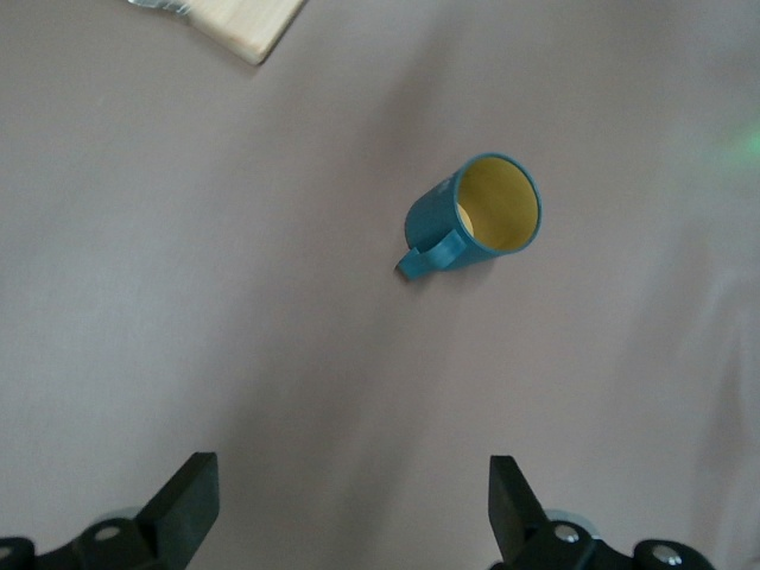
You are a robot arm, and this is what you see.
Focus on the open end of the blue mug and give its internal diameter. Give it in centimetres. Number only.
7
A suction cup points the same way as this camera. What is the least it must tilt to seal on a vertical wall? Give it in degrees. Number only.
66
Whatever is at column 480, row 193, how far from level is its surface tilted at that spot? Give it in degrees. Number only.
86
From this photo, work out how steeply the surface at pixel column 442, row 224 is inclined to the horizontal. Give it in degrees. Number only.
88
